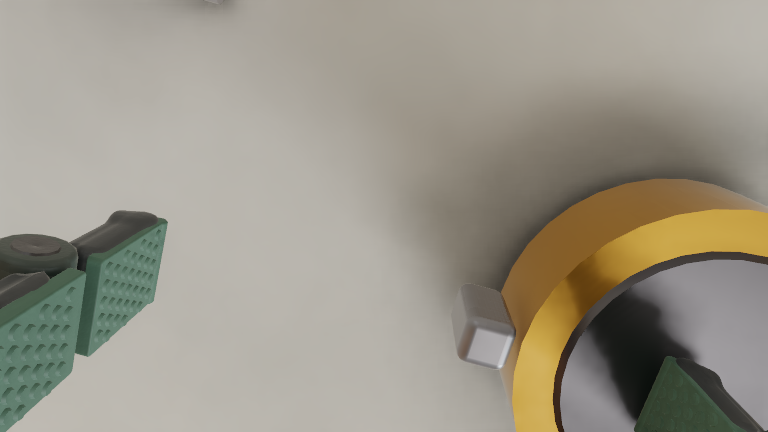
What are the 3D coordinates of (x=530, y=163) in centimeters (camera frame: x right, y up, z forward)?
(4.9, 1.8, 20.5)

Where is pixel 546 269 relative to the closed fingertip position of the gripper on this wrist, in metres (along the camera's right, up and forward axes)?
(0.040, 0.015, 0.010)

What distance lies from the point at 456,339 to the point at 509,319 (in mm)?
16

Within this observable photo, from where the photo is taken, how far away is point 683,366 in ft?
0.521

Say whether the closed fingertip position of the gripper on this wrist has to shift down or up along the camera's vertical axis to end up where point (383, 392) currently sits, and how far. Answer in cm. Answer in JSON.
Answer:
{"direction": "down", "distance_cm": 3.6}

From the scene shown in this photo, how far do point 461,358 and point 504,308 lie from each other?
0.78 inches

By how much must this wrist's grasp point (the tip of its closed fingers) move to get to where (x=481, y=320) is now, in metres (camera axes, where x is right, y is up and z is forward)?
(0.019, 0.003, -0.007)

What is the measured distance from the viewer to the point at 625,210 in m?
0.174

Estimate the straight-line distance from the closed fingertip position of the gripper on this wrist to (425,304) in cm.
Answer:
5.3

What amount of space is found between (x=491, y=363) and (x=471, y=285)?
0.027m

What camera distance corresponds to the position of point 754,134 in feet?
0.654

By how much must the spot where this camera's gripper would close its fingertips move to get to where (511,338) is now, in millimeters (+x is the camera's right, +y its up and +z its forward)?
(27, -2, -6)

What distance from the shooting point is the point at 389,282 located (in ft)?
0.714

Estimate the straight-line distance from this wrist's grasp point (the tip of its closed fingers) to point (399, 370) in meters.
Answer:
0.065

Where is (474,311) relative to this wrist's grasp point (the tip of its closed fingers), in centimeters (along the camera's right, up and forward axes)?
(1.8, 0.5, -0.3)

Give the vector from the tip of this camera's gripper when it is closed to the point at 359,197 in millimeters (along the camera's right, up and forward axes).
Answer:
(-15, 37, 42)

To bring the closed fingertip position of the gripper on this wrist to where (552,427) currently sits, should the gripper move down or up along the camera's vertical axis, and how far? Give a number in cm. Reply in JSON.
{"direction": "down", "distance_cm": 3.1}

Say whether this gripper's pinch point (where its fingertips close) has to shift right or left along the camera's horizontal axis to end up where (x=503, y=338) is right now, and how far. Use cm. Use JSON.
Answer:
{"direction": "right", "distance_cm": 2.5}

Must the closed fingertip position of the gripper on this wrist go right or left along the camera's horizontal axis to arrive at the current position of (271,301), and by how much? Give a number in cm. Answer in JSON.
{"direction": "left", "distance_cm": 4.8}

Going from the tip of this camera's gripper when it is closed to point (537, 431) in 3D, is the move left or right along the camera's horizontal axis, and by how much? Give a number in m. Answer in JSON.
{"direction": "right", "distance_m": 0.038}
